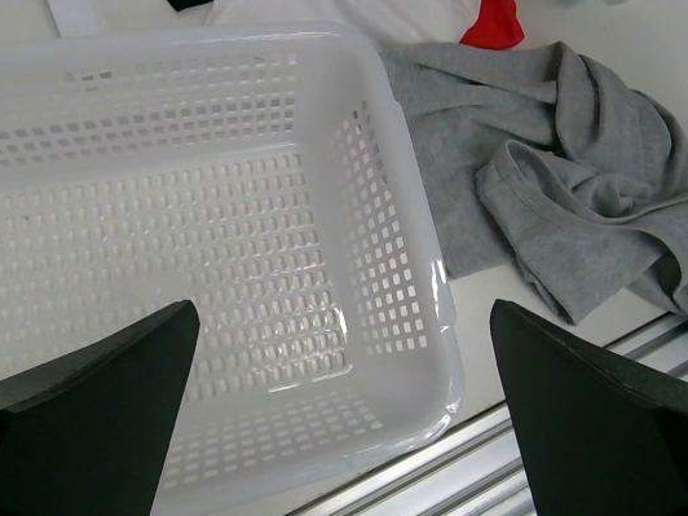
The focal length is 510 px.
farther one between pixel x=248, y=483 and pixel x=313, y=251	pixel x=313, y=251
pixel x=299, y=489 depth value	36.0 cm
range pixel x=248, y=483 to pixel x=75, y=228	22.4 cm
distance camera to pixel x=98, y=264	36.1 cm
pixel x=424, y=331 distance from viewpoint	30.0 cm
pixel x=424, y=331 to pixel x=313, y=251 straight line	12.6 cm
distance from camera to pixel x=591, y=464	9.0 cm
